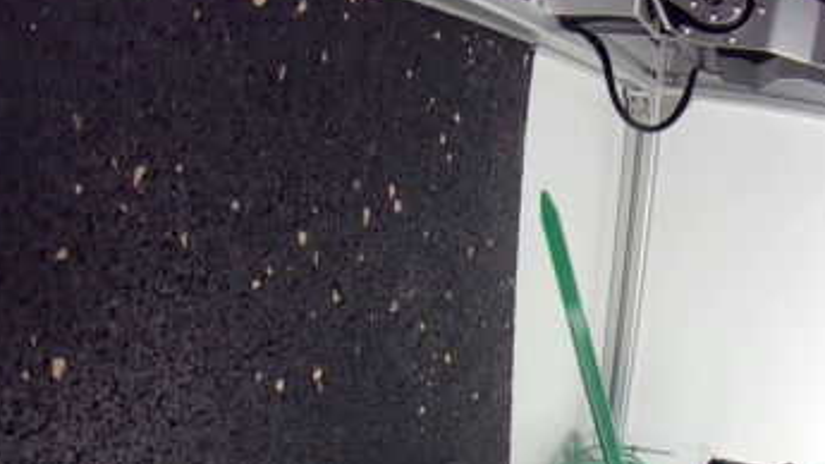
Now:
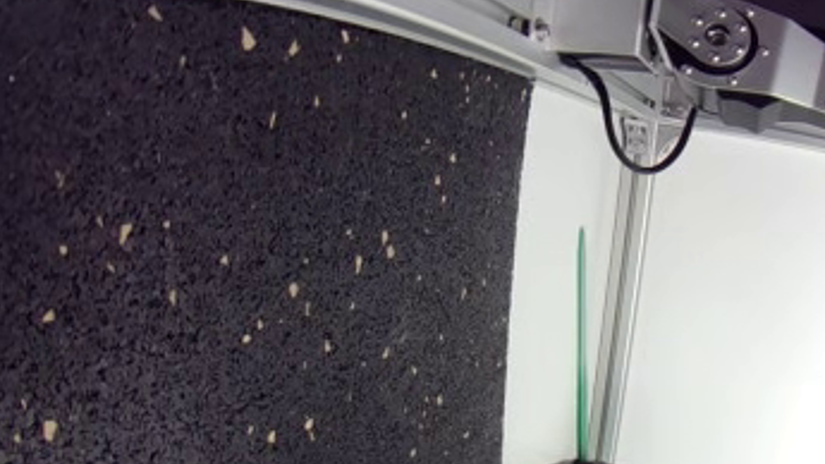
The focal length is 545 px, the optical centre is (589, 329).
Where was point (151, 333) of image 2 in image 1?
[162, 274]
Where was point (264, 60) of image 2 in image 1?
[274, 17]
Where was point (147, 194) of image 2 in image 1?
[160, 139]
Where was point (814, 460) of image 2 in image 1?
[822, 429]
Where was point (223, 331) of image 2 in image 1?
[233, 275]
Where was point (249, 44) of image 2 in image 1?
[260, 0]
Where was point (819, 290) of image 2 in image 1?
[824, 257]
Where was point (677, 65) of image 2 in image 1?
[676, 26]
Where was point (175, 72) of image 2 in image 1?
[190, 25]
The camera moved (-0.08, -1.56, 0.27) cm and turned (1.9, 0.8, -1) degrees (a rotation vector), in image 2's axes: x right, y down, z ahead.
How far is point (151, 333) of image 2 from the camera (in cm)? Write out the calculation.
Match in image 1: (162, 274)
Lens distortion: too large to triangulate
Estimated depth: about 12.0 cm
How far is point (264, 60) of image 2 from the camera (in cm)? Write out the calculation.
Match in image 1: (274, 17)
Lens distortion: too large to triangulate
Estimated depth: about 13.7 cm
